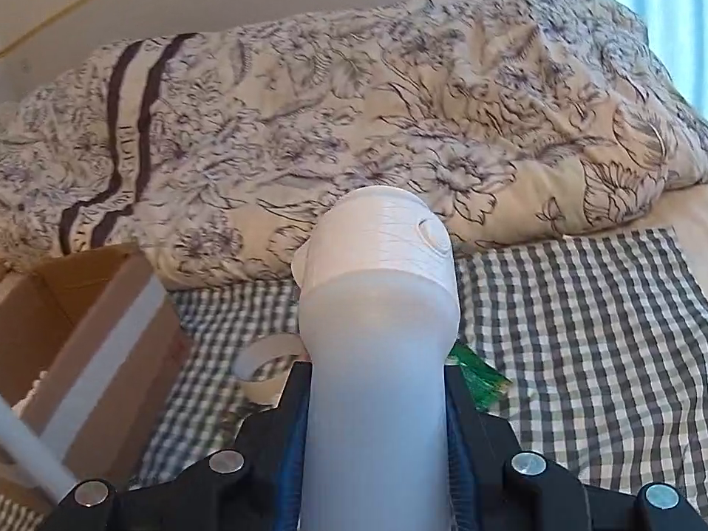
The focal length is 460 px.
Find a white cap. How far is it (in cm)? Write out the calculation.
Pixel: (384, 235)
Endpoints: (306, 243), (448, 237)
Span in pixels = sqrt((448 - 306)**2 + (243 - 237)**2) = 142 px
Physical span ~ 3.8 cm
Depth = focal length * physical span / span in pixels = 460 * 3.8 / 142 = 12.3 cm
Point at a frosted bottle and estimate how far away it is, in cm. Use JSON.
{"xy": [377, 427], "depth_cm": 8.9}
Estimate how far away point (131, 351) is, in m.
0.402
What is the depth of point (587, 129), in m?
0.498
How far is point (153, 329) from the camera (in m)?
0.444
